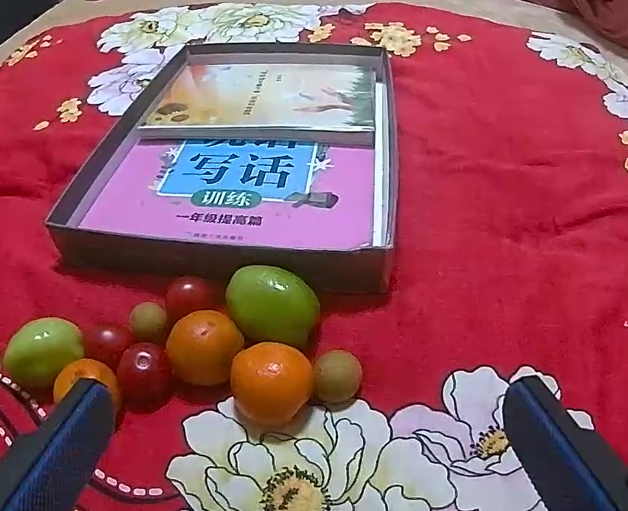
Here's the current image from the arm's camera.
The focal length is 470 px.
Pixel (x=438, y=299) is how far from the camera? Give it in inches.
10.4in.
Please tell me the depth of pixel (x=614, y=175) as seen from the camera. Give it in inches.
13.0in.
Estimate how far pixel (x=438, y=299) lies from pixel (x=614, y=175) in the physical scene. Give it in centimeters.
21.2cm.
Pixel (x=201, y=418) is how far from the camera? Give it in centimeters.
22.7cm.
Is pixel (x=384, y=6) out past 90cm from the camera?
No.
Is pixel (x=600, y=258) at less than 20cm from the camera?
No.
